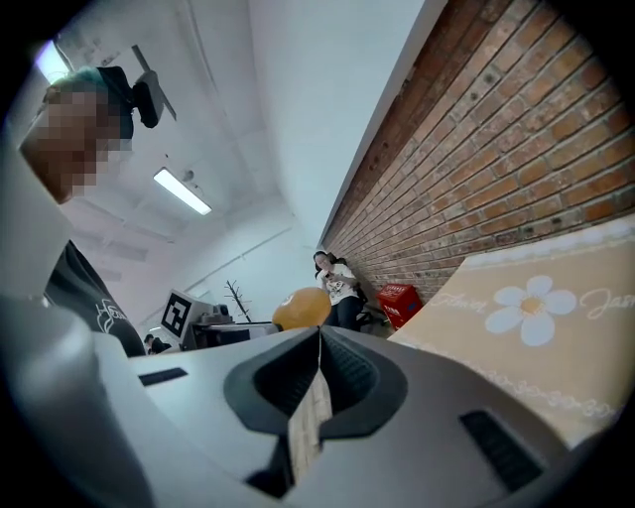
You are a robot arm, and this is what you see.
* **the spot at x=276, y=187 depth from viewpoint:** 3.26 m
* **more distant: the spot at x=246, y=182 or the spot at x=428, y=308:** the spot at x=246, y=182
* **the spot at x=299, y=199 range from camera:** 2.23 m
* **camera depth of the spot at x=381, y=306:** 1.35 m
* **further back: the spot at x=196, y=305 or the spot at x=369, y=224:** the spot at x=369, y=224
* **measured distance the spot at x=381, y=306 to the spot at x=196, y=305:** 1.47 m
